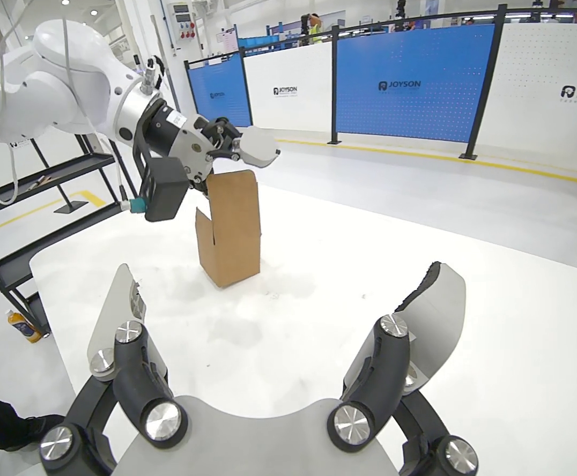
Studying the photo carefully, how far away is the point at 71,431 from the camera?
0.059m

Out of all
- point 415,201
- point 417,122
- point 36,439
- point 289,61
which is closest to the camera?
point 36,439

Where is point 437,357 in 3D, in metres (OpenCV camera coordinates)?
(0.044, 0.037, 0.078)

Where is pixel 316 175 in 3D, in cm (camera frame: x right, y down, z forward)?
(21.4, -56.9, 251.4)

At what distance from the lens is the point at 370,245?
48.8 centimetres

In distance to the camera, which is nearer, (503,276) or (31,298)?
(503,276)

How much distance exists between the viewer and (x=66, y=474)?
2.02 inches

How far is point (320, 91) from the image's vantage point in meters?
3.097

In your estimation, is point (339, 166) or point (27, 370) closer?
point (27, 370)

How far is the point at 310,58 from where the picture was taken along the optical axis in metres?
2.964

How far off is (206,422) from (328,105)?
11.429 feet

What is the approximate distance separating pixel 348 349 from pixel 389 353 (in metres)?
0.266

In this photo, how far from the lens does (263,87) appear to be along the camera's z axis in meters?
3.492

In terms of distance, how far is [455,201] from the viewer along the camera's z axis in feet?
6.273

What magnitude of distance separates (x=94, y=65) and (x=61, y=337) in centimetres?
39.1

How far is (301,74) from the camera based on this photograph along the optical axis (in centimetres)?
311.0

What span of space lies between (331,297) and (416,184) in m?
2.086

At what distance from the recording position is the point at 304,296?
0.396 meters

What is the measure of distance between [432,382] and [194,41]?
5092 mm

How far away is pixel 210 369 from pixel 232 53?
4297 mm

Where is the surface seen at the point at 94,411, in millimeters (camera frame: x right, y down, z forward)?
(-58, 52, 66)

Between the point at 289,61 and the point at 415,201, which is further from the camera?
the point at 289,61

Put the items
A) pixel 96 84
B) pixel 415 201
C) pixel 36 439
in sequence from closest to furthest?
pixel 96 84 → pixel 36 439 → pixel 415 201
